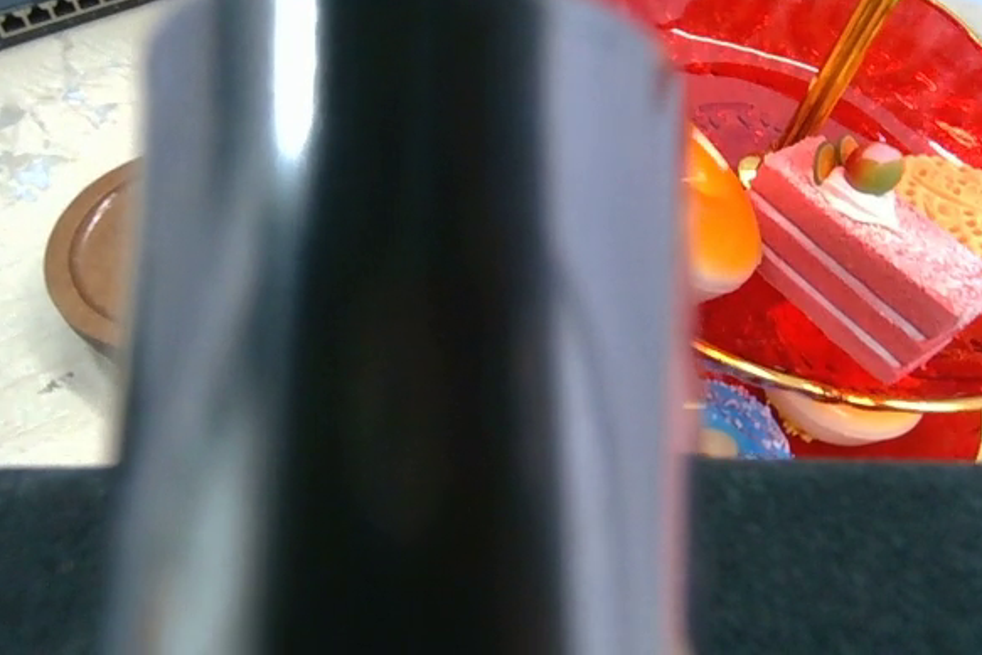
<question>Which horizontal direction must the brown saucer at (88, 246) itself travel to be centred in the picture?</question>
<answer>right</answer>
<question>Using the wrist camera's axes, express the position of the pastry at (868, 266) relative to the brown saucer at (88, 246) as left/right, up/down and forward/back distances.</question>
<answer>right: 270 mm, down: 8 mm and back: 112 mm</answer>
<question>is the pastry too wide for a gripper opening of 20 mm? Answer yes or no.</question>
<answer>yes</answer>
